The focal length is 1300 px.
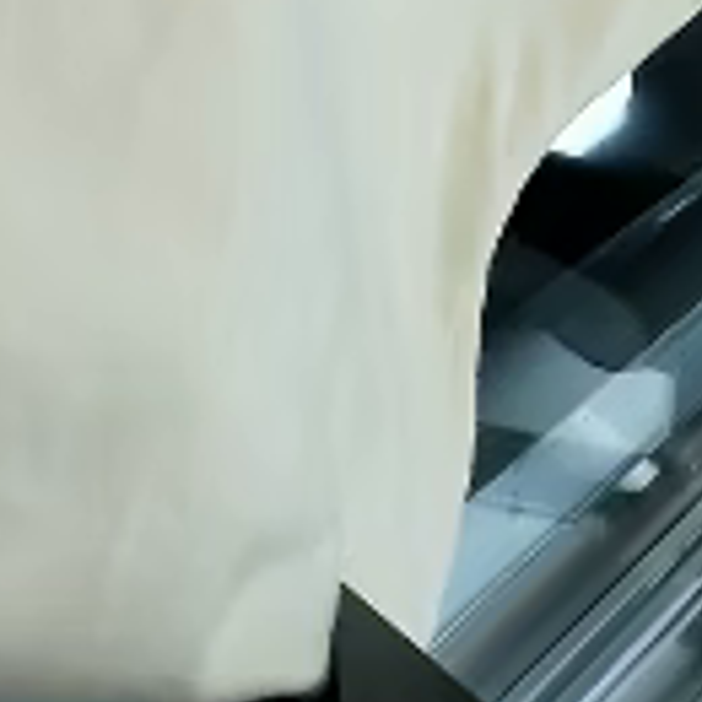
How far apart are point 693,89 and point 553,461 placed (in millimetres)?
113

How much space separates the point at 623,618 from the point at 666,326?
101mm

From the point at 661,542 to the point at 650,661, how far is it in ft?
0.14

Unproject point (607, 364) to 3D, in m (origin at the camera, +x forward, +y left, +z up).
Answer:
(0.368, -0.072, -0.004)

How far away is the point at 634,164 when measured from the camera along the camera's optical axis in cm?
36.3

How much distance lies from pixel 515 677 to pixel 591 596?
0.04 m

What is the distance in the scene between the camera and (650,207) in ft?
1.23

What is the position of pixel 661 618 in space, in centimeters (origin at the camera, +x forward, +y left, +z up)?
(42.4, -10.2, -8.8)

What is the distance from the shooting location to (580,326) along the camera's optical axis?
1.168ft

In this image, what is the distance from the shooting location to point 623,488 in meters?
0.42

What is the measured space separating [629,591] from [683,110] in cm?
15.6

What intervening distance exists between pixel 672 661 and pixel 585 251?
0.21 metres

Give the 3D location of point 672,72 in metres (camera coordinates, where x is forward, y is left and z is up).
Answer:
(0.364, -0.088, 0.076)

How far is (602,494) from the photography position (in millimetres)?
397

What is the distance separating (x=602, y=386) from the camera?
1.208 ft

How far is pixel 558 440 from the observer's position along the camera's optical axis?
1.175 feet

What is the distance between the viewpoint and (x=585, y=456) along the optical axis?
0.37m

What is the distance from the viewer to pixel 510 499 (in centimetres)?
34.8
